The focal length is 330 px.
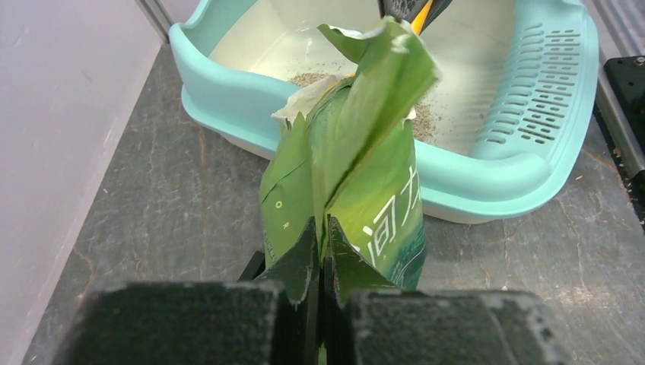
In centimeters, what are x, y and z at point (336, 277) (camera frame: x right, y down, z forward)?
(0.2, 2.4, 8.3)

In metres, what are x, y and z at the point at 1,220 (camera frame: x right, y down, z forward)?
(-0.387, 0.045, 0.386)

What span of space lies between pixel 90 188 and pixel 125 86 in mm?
197

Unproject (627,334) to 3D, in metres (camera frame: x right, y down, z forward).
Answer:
(0.282, 0.143, 0.308)

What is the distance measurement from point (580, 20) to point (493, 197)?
0.788 feet

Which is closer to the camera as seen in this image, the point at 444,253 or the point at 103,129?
the point at 444,253

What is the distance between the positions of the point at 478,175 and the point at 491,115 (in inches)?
3.76

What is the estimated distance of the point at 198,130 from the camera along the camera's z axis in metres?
0.522

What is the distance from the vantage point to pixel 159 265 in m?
0.421

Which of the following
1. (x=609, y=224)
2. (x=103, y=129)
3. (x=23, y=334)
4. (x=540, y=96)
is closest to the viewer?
(x=540, y=96)

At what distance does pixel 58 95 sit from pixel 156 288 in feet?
1.874

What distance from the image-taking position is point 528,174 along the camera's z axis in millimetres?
281

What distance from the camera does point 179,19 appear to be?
2.172 feet

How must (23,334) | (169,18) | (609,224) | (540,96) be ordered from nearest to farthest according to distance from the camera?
1. (540,96)
2. (609,224)
3. (23,334)
4. (169,18)

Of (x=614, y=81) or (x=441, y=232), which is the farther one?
(x=614, y=81)

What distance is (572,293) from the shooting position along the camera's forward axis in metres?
0.331

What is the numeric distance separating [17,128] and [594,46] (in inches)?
26.90

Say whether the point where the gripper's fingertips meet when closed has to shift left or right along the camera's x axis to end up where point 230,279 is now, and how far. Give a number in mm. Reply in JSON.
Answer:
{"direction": "left", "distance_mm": 116}

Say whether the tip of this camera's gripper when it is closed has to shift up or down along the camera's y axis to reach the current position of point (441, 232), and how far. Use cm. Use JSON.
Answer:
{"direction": "down", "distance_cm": 3.9}

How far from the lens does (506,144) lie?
1.002 ft

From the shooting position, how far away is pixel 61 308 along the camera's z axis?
41.3 centimetres

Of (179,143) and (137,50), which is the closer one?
(179,143)

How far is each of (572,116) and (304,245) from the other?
0.326 metres

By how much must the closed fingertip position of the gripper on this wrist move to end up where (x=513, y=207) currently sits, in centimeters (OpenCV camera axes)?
(16.5, 0.2, 13.7)

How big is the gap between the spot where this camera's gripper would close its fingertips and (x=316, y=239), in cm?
3.3

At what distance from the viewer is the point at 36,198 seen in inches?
16.74

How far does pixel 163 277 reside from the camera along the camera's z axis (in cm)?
41.1
